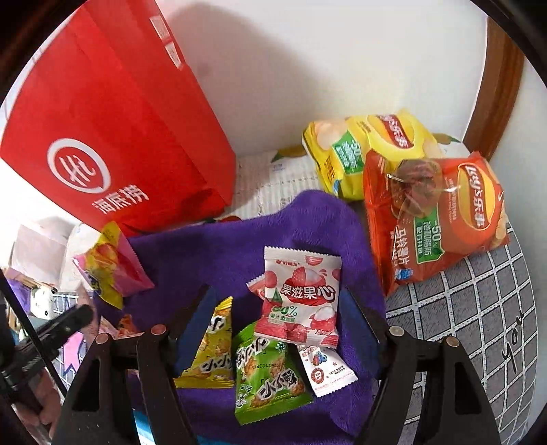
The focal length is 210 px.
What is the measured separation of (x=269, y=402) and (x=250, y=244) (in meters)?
0.143

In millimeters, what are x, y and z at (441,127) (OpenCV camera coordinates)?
(305, -195, 265)

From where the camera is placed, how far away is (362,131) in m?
0.191

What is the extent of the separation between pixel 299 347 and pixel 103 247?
0.246 m

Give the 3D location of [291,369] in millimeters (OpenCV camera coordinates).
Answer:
(11, 110, 143)

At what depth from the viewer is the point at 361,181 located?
187 mm

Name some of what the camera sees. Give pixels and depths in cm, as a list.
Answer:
- small white packet (325, 370): 13.1 cm
- towel (239, 246): 20.5 cm
- lychee packet (301, 301): 14.6 cm
- green packet (270, 377): 12.3 cm
- yellow packet (212, 346): 14.4 cm

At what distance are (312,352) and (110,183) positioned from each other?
9.40 inches

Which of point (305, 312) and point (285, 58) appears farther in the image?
point (285, 58)

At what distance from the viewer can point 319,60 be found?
0.185 m

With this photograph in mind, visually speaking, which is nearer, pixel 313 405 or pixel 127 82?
pixel 127 82

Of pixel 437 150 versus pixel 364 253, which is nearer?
pixel 364 253

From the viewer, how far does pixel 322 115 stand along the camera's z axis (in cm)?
25.7

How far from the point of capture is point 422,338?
0.142 metres

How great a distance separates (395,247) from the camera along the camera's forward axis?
14.8cm

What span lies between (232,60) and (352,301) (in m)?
0.258

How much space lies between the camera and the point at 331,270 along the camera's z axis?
0.534 feet

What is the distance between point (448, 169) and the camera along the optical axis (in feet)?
0.446
